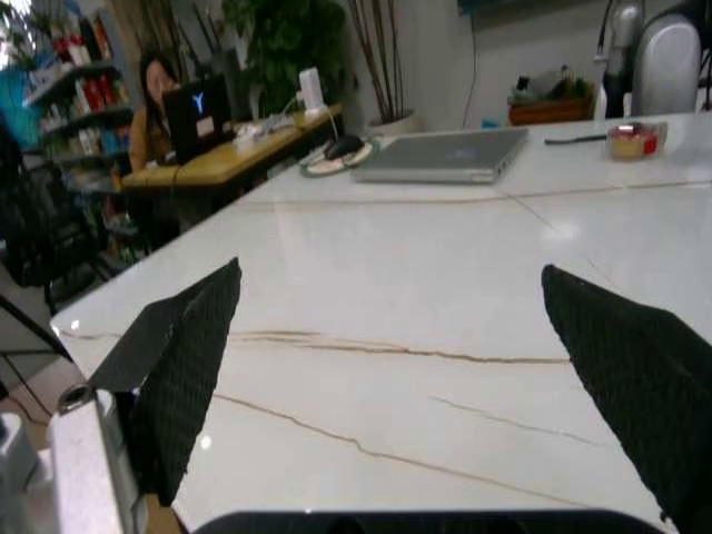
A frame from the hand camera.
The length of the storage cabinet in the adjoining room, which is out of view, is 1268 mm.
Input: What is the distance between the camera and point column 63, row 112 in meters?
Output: 2.8 meters
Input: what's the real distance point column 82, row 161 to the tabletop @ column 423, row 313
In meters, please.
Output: 3.4 meters
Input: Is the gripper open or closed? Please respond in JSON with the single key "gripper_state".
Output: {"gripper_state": "open"}
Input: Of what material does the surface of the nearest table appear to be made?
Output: It appears to be made of polished marble or a similar veined stone.
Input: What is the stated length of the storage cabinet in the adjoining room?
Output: 1268 mm
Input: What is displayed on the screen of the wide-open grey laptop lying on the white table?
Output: Nothing; that laptop is closed.
